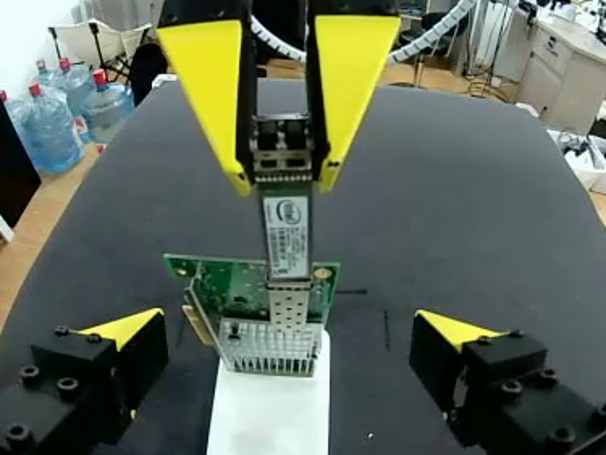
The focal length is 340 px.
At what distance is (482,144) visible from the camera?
42.4cm

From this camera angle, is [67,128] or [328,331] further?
[67,128]

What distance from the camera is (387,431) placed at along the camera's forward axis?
0.208 meters

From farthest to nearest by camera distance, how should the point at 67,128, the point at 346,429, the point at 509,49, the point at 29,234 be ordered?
the point at 509,49
the point at 67,128
the point at 29,234
the point at 346,429

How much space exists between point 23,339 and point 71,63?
201.7 centimetres

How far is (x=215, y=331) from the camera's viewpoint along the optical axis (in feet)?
0.525

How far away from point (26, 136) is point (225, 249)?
166.8cm

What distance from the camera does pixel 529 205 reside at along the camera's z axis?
353 mm

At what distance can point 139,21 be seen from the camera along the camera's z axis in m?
2.451

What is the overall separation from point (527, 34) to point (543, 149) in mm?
1708

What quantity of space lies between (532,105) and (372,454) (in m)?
2.055

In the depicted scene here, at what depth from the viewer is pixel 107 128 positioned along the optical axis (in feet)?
4.152

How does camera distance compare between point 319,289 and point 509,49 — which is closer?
point 319,289

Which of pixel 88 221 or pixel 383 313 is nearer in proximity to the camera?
pixel 383 313

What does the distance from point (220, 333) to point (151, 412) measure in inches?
4.60

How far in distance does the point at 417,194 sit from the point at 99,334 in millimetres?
342

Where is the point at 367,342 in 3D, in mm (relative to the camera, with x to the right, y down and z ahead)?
(51, 91, 253)

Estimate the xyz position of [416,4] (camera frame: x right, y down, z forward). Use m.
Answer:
(0.890, -1.666, 2.068)

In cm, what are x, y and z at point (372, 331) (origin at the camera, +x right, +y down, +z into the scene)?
(5.6, 8.4, 26.0)

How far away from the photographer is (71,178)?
1437mm

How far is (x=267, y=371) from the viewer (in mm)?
210

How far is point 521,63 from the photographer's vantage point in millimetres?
1599

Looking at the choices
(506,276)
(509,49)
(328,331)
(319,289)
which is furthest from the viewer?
(509,49)
